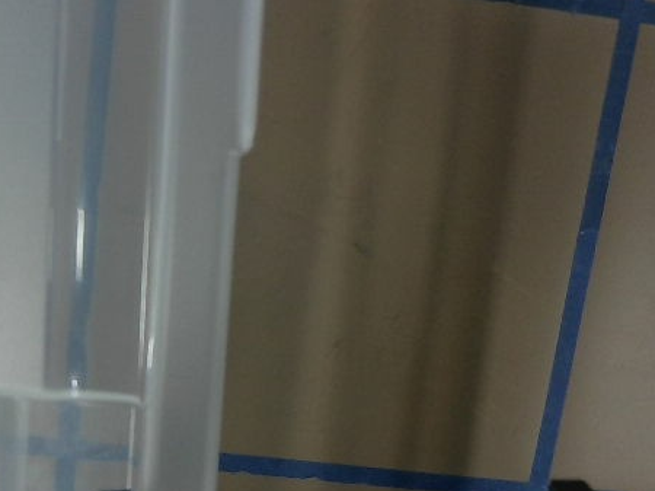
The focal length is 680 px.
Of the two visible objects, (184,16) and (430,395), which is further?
(430,395)

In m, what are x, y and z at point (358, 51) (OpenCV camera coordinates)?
(0.014, -0.088, 0.311)

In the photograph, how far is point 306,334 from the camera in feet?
1.08

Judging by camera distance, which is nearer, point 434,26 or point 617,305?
point 434,26

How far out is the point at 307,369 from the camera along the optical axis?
0.33m

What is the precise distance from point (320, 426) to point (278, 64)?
6.91 inches

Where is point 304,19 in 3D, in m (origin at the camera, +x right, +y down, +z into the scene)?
(-0.010, -0.102, 0.306)

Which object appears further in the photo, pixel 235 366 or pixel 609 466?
pixel 609 466

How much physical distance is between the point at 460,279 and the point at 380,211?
5.2cm

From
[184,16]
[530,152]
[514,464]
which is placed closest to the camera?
[184,16]

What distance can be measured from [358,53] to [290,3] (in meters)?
0.04

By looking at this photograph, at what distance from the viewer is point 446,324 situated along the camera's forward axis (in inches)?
13.23

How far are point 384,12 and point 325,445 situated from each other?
0.687 ft

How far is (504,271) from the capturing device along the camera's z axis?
0.34 m

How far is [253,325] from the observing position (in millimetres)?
326

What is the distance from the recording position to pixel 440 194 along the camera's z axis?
32.6cm

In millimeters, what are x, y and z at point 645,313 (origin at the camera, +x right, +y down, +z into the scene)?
(158, 34, 346)

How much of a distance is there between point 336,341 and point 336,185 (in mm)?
76

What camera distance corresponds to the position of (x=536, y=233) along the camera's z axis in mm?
334

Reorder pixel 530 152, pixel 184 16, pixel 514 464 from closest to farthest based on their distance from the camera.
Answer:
pixel 184 16 → pixel 530 152 → pixel 514 464

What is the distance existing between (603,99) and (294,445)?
0.22 metres

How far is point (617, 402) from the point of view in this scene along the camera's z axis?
0.35 meters

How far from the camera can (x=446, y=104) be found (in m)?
0.32
